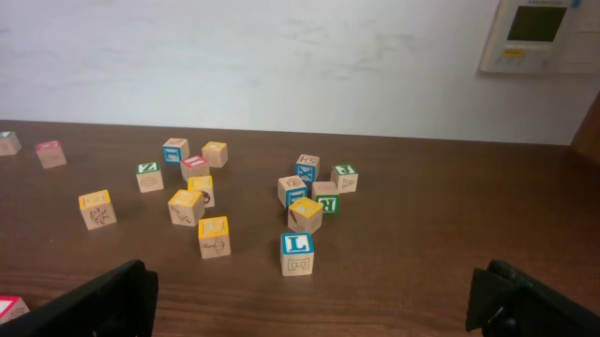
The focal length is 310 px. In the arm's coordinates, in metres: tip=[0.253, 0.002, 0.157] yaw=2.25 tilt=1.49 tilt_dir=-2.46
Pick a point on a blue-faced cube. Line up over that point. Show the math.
Blue-faced cube: pixel (292, 190)
Where the gripper would land: below the image
Error right in the image ≈ -0.005 m
Error up in the image ≈ 0.270 m
Image right, in the arm's axes = (cos(yaw), sin(yaw)) = (cos(2.25), sin(2.25)) = (-0.628, 0.778)
Image up, in the arm's axes = (-sin(yaw), cos(yaw)) = (-0.778, -0.628)
Move = error right * image right + error up * image up = -0.005 * (-0.628, 0.778) + 0.270 * (-0.778, -0.628) = (-0.207, -0.173) m
Target = tip + move = (0.253, 0.002) + (-0.207, -0.173) = (0.046, -0.171) m
Length of the move = sqrt((-0.207)^2 + (-0.173)^2) = 0.270 m
Lined up to begin with (within 0.02 m)? 0.270 >= 0.02, so no
